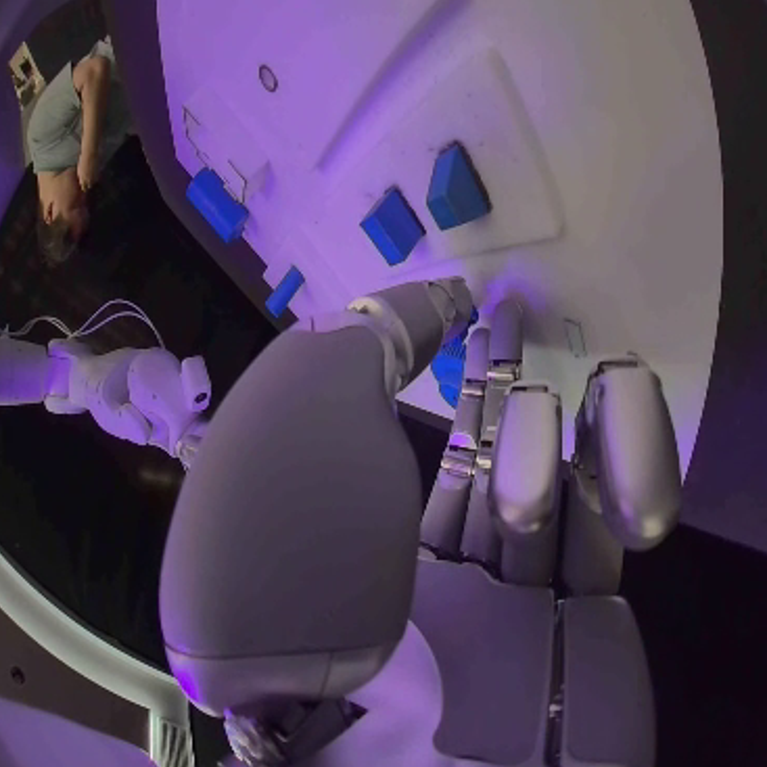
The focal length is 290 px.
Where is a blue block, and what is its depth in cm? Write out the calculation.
Location: (456, 195)
Edges: (437, 158), (468, 220)
Size in the image = sqrt((468 - 437)**2 + (220 - 158)**2) = 69 px
Real size ~ 2.0 cm
Depth = focal length * real size / size in the image = 290 * 2.0 / 69 = 8.4 cm
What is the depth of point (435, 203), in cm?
8.0
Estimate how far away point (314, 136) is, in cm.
10.9
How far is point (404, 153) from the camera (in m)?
0.091
